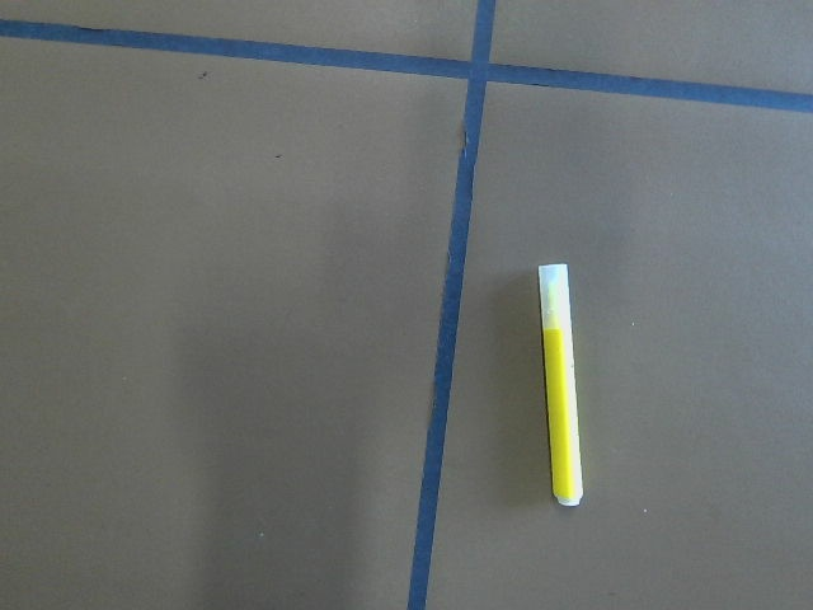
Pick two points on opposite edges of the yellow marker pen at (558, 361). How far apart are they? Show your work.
Actual size ≈ 13.4 cm
Edges: (552, 264), (568, 505)
Apparent size = √((568 − 552)² + (505 − 264)²) = 242 px
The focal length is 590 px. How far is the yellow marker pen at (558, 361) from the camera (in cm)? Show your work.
Depth = focal length × actual size / apparent size = 590 × 13.4 / 242 = 32.7 cm
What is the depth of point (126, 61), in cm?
34.7
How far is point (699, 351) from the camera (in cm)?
33.0
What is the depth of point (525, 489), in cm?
33.4
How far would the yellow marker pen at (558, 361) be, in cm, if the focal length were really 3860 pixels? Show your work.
Depth = focal length × actual size / apparent size = 3860 × 13.4 / 242 = 213.7 cm
